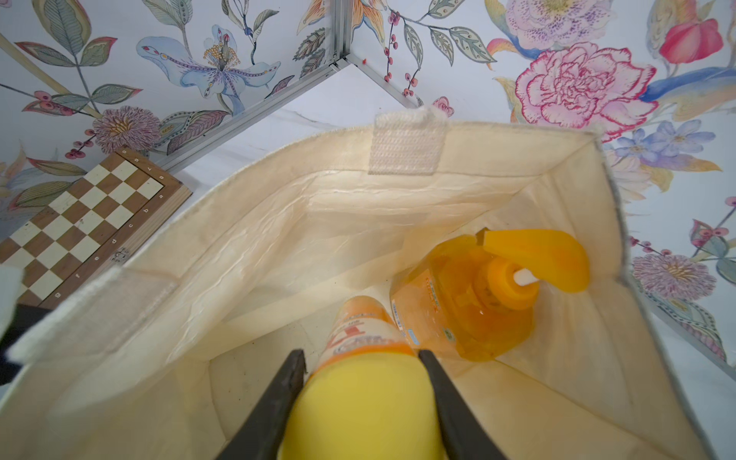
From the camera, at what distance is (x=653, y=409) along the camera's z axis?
0.401 ft

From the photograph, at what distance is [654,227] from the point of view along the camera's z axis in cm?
38.7

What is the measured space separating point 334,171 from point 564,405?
0.681 feet

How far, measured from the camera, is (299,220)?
0.619 ft

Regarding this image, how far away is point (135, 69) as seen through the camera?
36.2 centimetres

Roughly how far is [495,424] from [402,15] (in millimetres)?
559

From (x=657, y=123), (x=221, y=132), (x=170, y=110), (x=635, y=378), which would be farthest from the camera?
(x=221, y=132)

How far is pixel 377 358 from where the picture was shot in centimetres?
7.2

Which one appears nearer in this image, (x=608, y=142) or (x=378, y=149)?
(x=378, y=149)

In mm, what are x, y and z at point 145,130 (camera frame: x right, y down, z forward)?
(-351, -137, 422)

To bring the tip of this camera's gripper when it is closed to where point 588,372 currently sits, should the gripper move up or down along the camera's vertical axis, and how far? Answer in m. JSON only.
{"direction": "down", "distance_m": 0.036}

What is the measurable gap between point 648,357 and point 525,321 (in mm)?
71

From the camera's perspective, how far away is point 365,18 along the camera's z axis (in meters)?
0.517

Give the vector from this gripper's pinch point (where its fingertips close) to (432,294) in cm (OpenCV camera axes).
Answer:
(6.2, 0.9, 12.6)

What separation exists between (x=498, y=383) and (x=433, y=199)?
0.578ft

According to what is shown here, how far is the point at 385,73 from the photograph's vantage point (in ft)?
1.848

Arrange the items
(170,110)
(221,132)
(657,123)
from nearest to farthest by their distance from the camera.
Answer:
(657,123) < (170,110) < (221,132)

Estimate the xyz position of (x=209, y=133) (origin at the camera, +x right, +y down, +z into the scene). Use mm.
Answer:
(-291, -159, 501)

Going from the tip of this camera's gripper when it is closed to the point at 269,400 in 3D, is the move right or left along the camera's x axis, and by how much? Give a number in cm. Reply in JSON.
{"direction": "left", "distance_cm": 2.5}

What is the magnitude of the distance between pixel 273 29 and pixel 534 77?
43.8 centimetres

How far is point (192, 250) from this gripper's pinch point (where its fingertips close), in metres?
0.094

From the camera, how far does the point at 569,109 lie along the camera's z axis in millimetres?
371

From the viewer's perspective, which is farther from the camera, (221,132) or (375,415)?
(221,132)

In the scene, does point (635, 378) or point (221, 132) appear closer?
point (635, 378)

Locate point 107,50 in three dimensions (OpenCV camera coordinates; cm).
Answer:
(-32.3, -20.2, 32.8)

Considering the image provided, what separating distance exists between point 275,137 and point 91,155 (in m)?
0.271

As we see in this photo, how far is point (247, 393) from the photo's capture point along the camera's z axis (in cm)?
31.2
